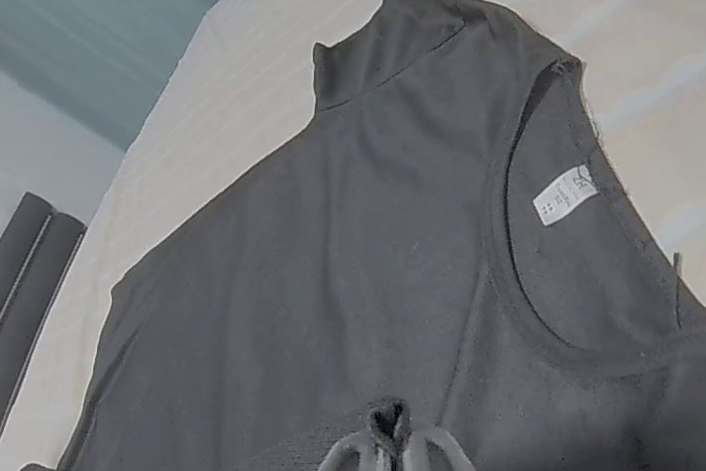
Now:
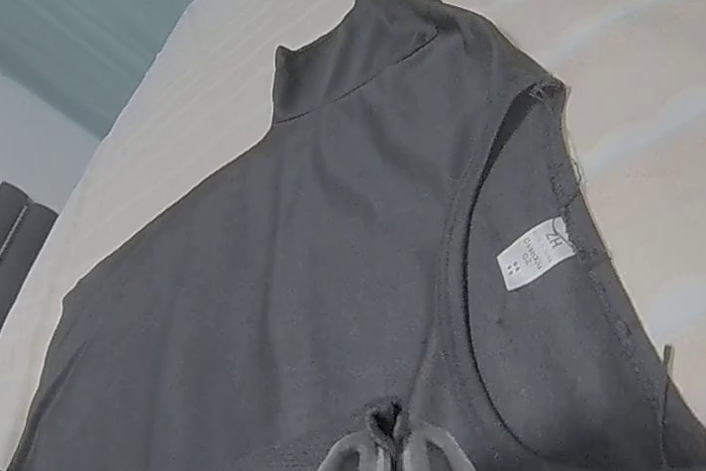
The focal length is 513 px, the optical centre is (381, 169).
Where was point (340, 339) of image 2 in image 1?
[400, 283]
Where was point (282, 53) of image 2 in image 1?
[319, 49]
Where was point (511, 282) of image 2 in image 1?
[547, 219]
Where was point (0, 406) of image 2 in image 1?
[52, 396]
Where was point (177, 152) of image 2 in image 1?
[216, 147]
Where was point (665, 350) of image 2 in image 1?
[675, 257]
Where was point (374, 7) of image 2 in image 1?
[403, 4]
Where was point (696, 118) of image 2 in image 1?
[690, 80]
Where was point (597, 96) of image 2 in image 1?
[609, 68]
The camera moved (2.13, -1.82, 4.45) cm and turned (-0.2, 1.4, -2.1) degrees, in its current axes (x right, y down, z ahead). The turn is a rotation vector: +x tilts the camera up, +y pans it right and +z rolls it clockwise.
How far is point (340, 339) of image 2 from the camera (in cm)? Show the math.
Match in image 1: (400, 283)
Lens distortion: small
Corrected for the turn = (400, 283) rotated by (0.2, -1.4, 2.1) degrees = (383, 281)
Parallax in y = 281 − 339 = -58 px
Pixels from centre = 281 − 169 = 112 px
Depth = (focal length × move down − pixels from centre × move ahead) ÷ parallax = (513 × (-1.82) − 112 × 4.45) ÷ (-58) = (-933.66 − 498.4) ÷ (-58) = -1432.06 ÷ (-58) = 24.7 cm
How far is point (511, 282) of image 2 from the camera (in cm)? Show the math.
Match in image 1: (547, 219)
Lens distortion: small
Corrected for the turn = (547, 219) rotated by (0.2, -1.4, 2.1) degrees = (531, 223)
Parallax in y = 223 − 282 = -59 px
Pixels from centre = 223 − 169 = 54 px
Depth = (focal length × move down − pixels from centre × move ahead) ÷ parallax = (513 × (-1.82) − 54 × 4.45) ÷ (-59) = (-933.66 − 240.3) ÷ (-59) = -1173.96 ÷ (-59) = 19.9 cm
